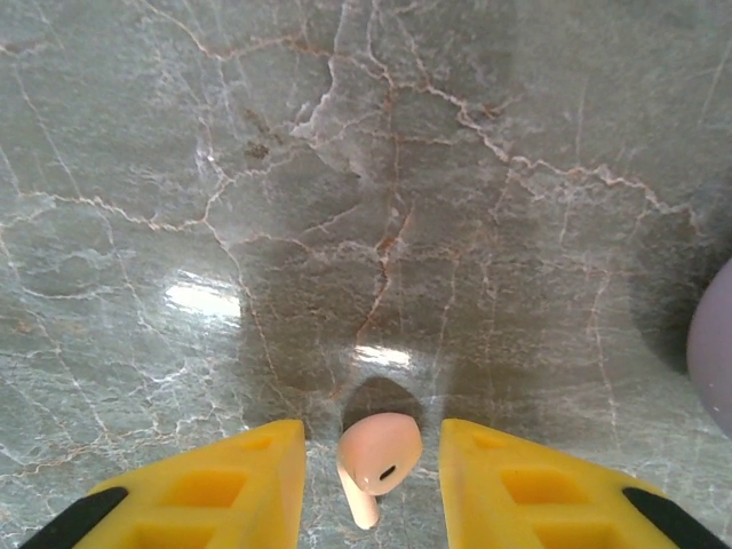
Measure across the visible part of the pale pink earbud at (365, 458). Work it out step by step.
Physical size ~ 1.5 cm
Edge pixels: (340, 441), (401, 482)
Size in pixels = sqrt((401 - 340)**2 + (482 - 441)**2) = 73 px
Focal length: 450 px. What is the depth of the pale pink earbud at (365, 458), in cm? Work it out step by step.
Distance = focal length * physical size / size in pixels = 450 * 1.5 / 73 = 9.2 cm
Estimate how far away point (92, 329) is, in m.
0.09
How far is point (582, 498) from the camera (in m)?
0.06
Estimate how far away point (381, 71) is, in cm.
6.7
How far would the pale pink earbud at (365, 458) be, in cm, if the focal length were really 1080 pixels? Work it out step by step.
Distance = focal length * physical size / size in pixels = 1080 * 1.5 / 73 = 22.2 cm
